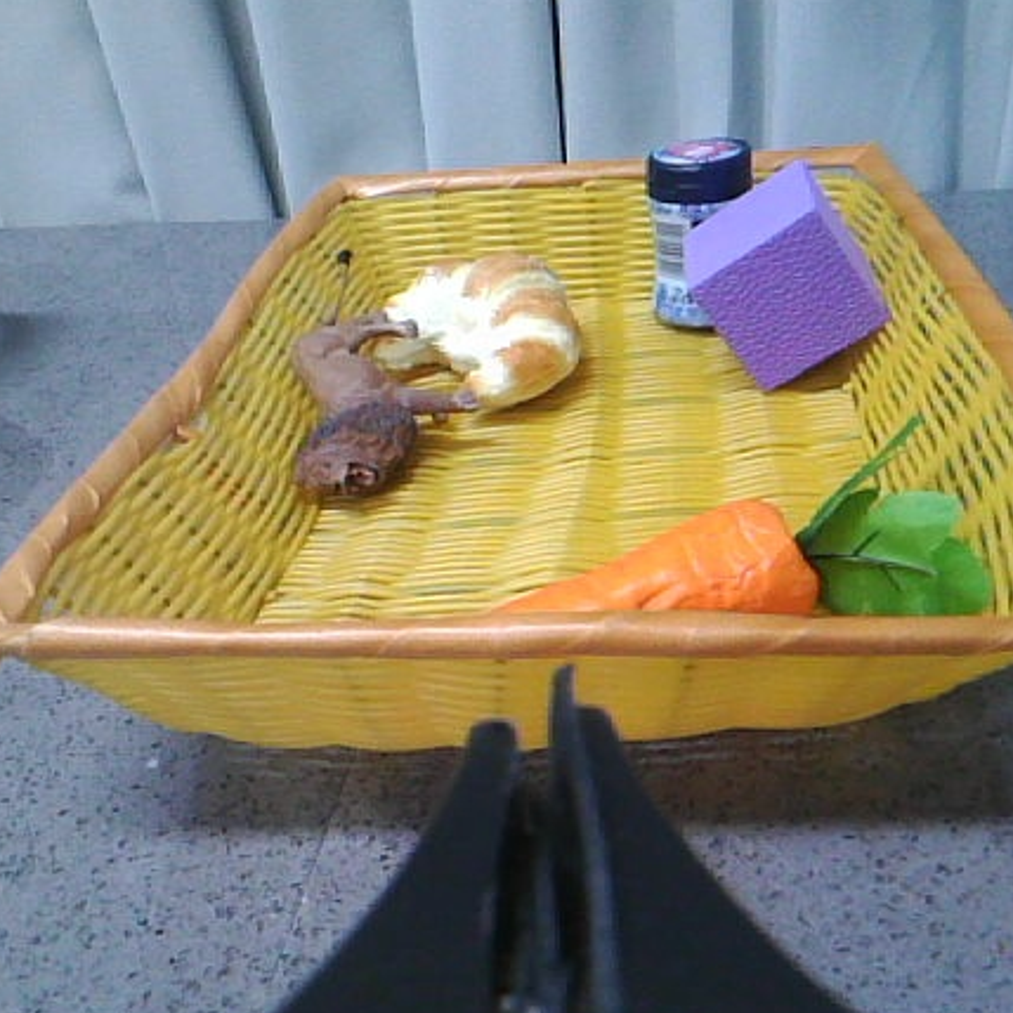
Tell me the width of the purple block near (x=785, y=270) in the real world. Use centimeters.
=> About 6.3 centimeters, judging by the image.
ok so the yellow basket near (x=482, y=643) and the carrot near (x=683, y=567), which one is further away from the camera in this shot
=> I'd go with the carrot.
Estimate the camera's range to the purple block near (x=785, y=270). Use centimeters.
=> Around 46.0 centimeters.
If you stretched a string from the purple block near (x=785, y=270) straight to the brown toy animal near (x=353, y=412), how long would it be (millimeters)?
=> Close to 179 millimeters.
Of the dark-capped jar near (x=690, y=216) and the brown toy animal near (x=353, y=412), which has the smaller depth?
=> The brown toy animal is in front.
